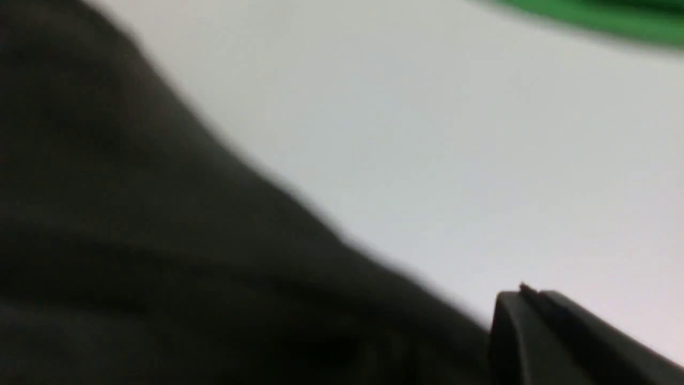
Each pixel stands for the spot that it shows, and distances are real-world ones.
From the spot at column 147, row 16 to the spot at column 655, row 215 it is 20.7 cm.
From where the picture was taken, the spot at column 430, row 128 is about 18.3 cm away.
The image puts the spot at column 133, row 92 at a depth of 18.5 cm.
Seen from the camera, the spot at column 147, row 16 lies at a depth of 19.5 cm.
